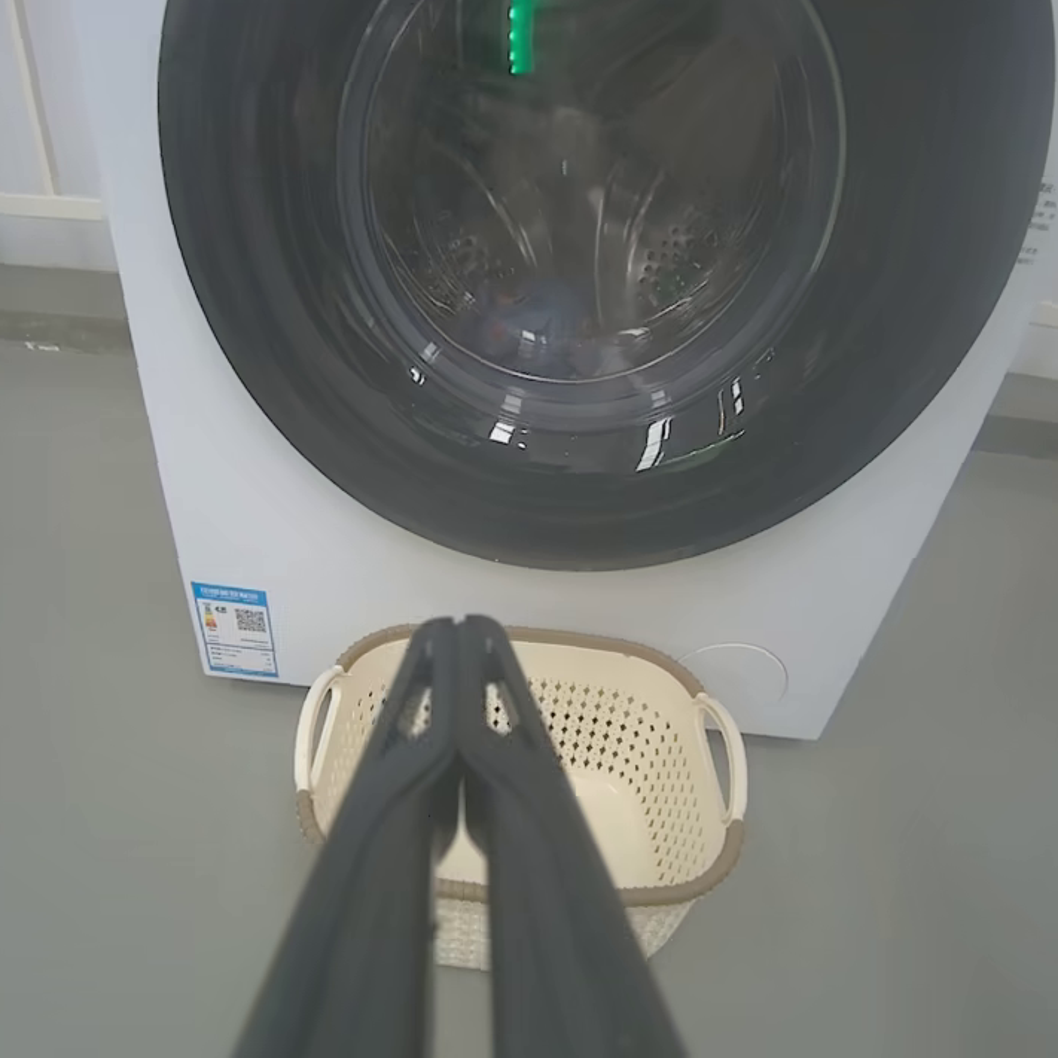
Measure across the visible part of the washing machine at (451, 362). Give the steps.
Physical size ≈ 54.6 cm
Endpoints: (137, 362), (1009, 362)
Size in pixels = 1009 - 137 = 872 px
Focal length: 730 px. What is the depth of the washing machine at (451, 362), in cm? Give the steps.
Distance = focal length × physical size / size in pixels = 730 × 54.6 / 872 = 45.7 cm
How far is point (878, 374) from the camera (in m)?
0.406
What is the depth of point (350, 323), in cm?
44.9
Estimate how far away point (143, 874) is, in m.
0.505
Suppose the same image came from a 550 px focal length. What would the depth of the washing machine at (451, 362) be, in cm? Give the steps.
Distance = focal length × physical size / size in pixels = 550 × 54.6 / 872 = 34.4 cm
